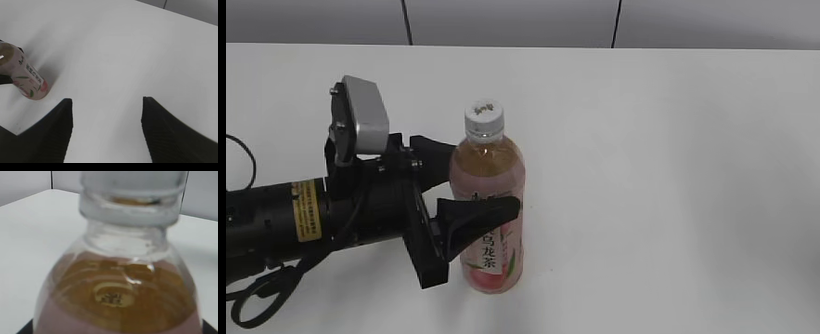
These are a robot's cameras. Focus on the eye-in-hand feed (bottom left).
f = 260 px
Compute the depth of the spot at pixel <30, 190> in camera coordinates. The spot at pixel <30, 190> sits 27 inches from the camera.
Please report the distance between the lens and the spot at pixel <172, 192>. From the lens, the spot at pixel <172, 192> is about 24 inches away.
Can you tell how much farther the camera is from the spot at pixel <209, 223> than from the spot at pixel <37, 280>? Measured from the camera, the spot at pixel <209, 223> sits behind the spot at pixel <37, 280> by 9 inches.
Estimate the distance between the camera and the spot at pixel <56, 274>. Along the camera's viewing axis, the spot at pixel <56, 274> is 14 inches out.
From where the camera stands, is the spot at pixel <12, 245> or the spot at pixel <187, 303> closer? Comparing how far the spot at pixel <12, 245> and the spot at pixel <187, 303> are from the camera, the nearer is the spot at pixel <187, 303>.
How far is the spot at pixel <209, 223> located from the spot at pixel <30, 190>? The estimated distance from the spot at pixel <30, 190> to the spot at pixel <209, 223> is 18 inches.
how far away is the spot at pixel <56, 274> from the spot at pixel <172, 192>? Going straight from the spot at pixel <172, 192> to the spot at pixel <56, 274> covers 15 inches.
